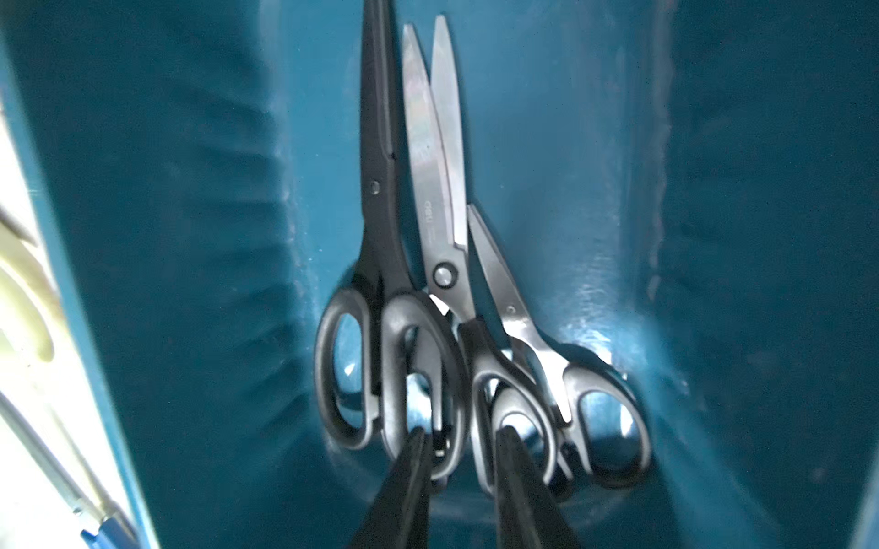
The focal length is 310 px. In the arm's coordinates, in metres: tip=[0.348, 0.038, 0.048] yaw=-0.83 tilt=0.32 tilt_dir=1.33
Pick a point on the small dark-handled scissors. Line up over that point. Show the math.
Small dark-handled scissors: pixel (389, 307)
Going straight down, the gripper lands at: (455, 411)
Offset right in the picture ≈ -0.024 m
Offset up in the picture ≈ 0.034 m
Picture right, in the arm's axes = (cos(yaw), sin(yaw)) = (cos(-0.83), sin(-0.83)) = (0.675, -0.738)
Picture up, in the arm's axes = (-sin(yaw), cos(yaw)) = (0.738, 0.675)
Move = offset right × picture right + offset up × picture up = -0.024 × (0.675, -0.738) + 0.034 × (0.738, 0.675) = (0.009, 0.041) m
New position = tip + move = (0.348, 0.038) + (0.009, 0.041) = (0.357, 0.079) m
Length of the move = √(0.009² + 0.041²) = 0.042 m
Already lined up (within 0.02 m)? 0.042 ≥ 0.02, so no
